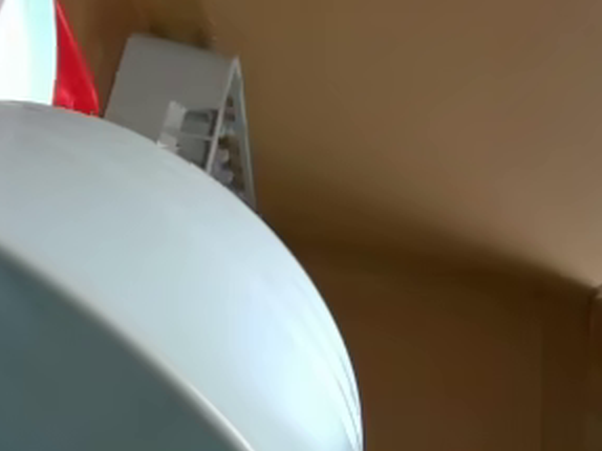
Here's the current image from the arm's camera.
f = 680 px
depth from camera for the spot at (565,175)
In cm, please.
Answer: approx. 77.3 cm
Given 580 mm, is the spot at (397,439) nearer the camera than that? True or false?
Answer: false
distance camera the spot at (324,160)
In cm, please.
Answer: approx. 86.5 cm
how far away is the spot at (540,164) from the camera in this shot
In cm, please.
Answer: approx. 76.7 cm
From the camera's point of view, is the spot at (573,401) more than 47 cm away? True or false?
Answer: true
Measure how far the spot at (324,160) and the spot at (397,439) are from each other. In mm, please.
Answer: approx. 446 mm
